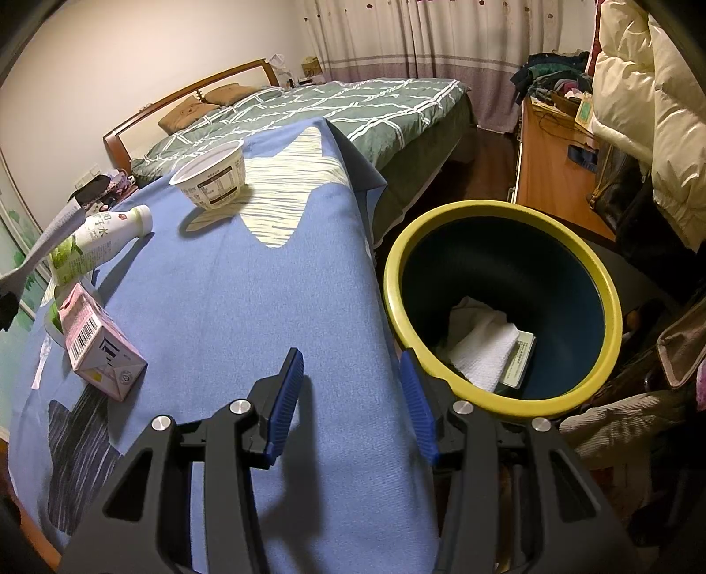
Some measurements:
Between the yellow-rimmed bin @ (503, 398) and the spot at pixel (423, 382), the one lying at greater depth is the yellow-rimmed bin @ (503, 398).
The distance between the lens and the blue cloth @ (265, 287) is 7 inches.
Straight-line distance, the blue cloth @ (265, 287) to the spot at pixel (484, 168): 81 inches.
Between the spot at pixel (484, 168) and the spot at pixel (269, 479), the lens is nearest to the spot at pixel (269, 479).
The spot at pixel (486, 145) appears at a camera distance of 77 inches.
